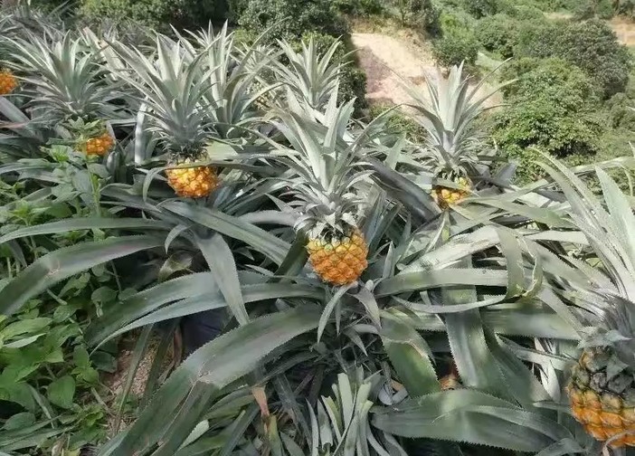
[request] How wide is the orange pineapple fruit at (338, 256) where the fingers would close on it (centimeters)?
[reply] 10.2 cm
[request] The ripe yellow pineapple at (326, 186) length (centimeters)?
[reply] 33.7 cm
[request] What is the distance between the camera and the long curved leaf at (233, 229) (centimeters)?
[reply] 131.4 cm
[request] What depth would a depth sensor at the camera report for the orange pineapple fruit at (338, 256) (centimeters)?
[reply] 115.7 cm
